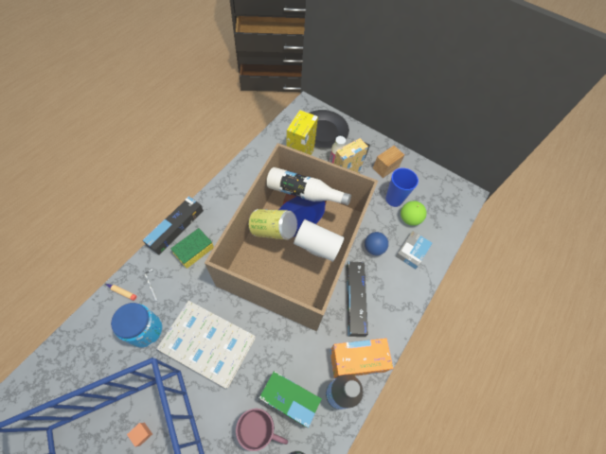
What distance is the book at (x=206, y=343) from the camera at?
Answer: The book at (x=206, y=343) sits about 90.5 cm away.
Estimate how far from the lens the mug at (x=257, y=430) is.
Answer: Roughly 83.9 cm from the viewpoint.
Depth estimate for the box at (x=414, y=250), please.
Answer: Close to 105.2 cm.
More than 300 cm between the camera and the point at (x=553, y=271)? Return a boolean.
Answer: False
